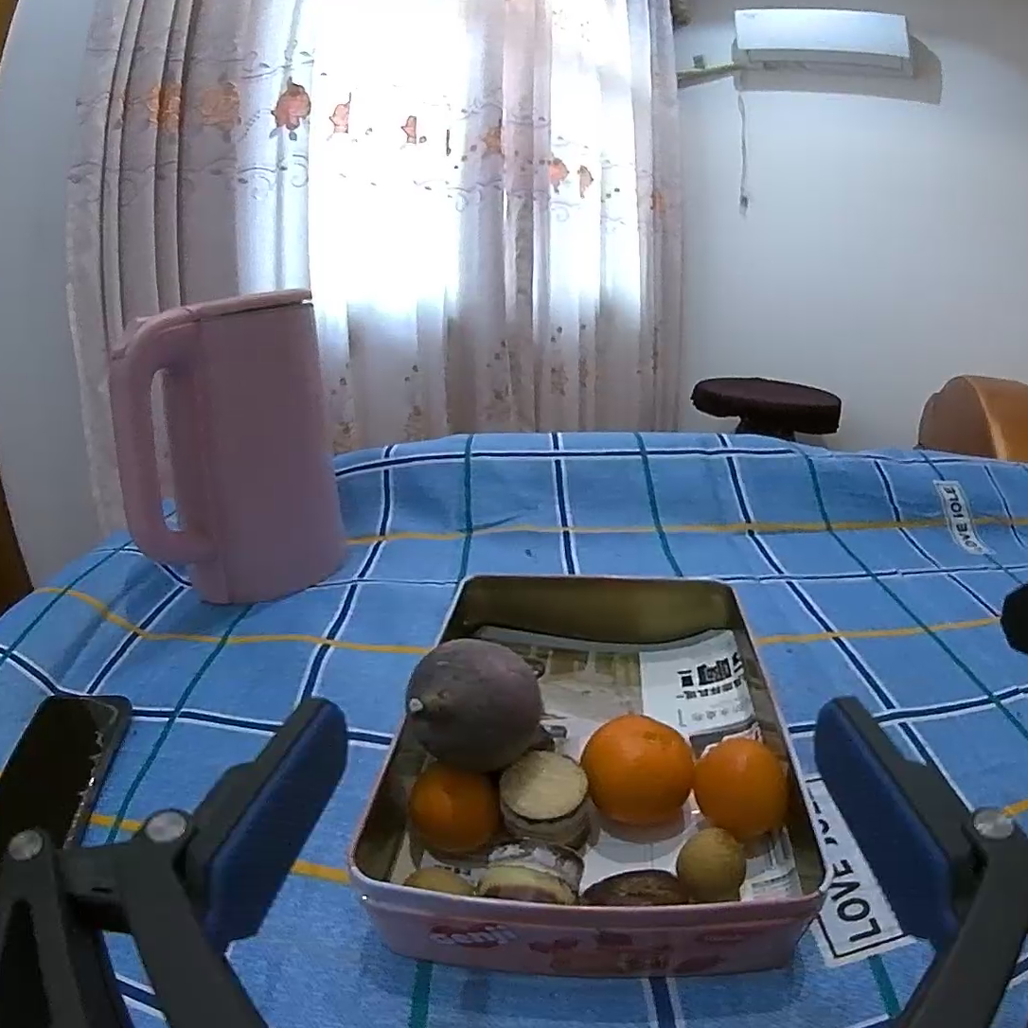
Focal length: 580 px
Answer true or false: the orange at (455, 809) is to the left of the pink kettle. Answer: false
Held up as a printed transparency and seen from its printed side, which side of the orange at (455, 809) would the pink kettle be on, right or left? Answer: left
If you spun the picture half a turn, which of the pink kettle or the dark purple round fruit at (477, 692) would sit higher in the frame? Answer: the dark purple round fruit
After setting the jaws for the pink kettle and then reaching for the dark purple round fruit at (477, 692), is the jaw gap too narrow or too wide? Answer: too wide
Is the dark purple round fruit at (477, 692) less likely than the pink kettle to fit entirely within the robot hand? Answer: no
